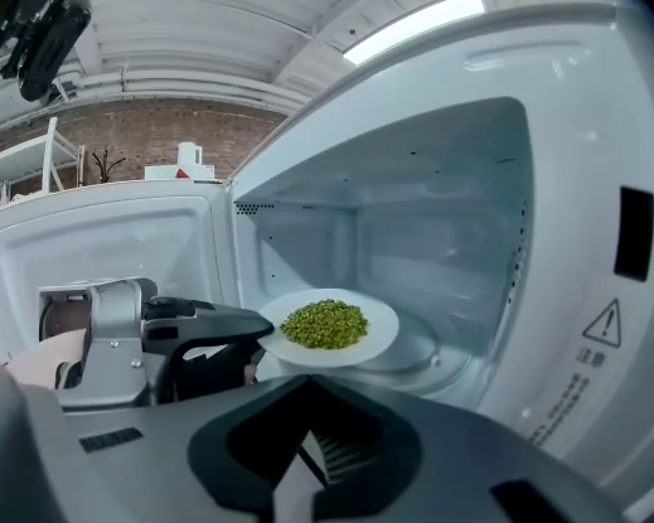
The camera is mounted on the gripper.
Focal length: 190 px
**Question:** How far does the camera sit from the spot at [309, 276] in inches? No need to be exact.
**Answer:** 14 in

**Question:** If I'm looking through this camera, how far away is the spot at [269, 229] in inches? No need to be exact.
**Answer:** 11 in

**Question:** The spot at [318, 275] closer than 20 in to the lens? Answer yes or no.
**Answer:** yes

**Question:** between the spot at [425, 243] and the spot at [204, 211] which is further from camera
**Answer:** the spot at [425, 243]

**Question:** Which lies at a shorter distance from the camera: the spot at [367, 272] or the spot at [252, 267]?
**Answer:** the spot at [252, 267]

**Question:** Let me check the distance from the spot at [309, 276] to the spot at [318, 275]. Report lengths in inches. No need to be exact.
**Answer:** 1 in

